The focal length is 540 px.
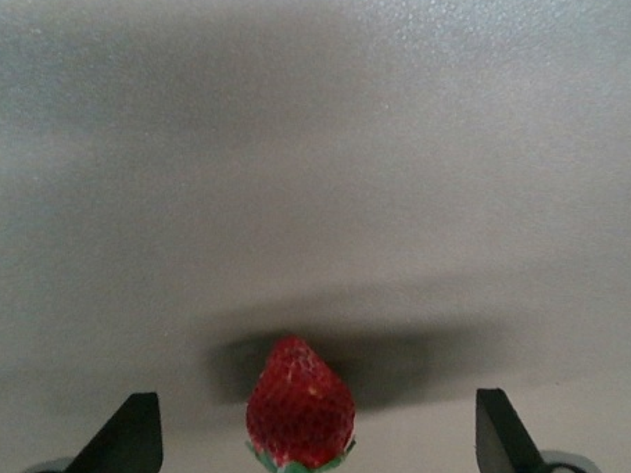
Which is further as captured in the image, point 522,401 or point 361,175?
point 522,401

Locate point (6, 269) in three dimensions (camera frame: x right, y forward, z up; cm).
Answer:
(-8.6, 15.5, -0.9)

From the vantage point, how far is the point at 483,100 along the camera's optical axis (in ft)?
0.447

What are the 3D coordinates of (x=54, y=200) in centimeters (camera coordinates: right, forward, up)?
(-6.9, 14.7, 1.0)

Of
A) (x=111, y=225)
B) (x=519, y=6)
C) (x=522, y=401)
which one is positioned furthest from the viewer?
(x=522, y=401)

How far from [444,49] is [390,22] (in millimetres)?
15

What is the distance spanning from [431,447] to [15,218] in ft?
0.475

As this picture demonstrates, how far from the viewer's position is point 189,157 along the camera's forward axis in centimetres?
14.3

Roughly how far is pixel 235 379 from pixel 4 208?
8.1cm

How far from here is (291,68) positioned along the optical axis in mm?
134

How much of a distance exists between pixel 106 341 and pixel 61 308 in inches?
0.62

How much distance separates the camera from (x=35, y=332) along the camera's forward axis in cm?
16.3

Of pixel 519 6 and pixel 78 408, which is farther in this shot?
pixel 78 408

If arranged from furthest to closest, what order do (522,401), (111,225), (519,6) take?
(522,401), (111,225), (519,6)

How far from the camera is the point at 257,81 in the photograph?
13.5 cm

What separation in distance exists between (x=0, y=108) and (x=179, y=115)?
44 millimetres

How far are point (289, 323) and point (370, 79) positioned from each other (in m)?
0.075

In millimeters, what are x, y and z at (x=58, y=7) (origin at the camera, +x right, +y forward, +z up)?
(-61, 128, 55)

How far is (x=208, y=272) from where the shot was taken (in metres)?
0.156

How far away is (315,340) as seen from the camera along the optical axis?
0.541 feet

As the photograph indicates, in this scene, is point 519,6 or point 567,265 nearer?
point 519,6

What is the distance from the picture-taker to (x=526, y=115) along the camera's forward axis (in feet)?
0.451

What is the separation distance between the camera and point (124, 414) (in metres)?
0.140
